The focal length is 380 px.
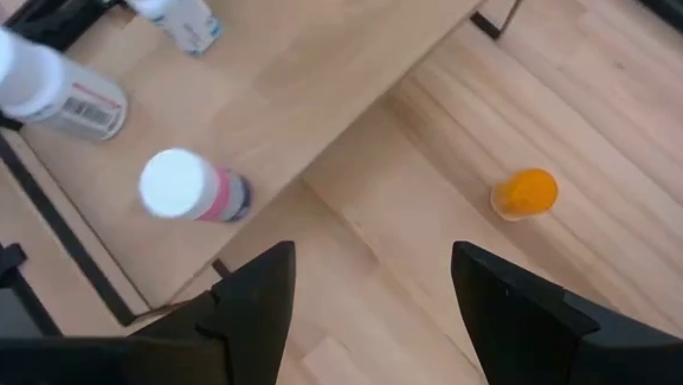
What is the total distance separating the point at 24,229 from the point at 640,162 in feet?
2.330

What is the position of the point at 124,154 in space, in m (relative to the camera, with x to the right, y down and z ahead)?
(-0.171, -0.030, 0.301)

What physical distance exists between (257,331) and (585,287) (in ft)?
1.335

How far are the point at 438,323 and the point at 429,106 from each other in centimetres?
23.1

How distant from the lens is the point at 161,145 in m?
0.298

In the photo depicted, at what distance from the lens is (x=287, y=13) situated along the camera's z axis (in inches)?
11.66

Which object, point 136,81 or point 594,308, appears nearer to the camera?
point 594,308

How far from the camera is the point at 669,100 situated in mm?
388

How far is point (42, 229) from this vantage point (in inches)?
18.55

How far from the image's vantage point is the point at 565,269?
38.4 cm

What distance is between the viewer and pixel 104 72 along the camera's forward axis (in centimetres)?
31.2

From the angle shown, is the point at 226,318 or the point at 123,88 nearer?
the point at 226,318

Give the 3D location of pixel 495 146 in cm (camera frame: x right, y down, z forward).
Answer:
(16.3, -4.9, 40.7)

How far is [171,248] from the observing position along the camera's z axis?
11.28 inches

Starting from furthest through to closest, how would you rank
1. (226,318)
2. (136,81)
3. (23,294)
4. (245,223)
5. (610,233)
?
(23,294)
(610,233)
(136,81)
(245,223)
(226,318)

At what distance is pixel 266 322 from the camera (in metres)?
0.078

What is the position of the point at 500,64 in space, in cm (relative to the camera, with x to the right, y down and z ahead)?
(17.3, -13.9, 41.6)

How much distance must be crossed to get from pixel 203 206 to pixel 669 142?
44.7 centimetres

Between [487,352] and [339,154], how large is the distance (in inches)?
13.91

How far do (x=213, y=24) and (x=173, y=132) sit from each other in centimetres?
8.8

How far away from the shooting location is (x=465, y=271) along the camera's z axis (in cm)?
9.6

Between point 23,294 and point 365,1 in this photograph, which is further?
point 23,294

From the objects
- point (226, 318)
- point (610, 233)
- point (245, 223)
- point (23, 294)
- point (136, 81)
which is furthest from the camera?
point (23, 294)
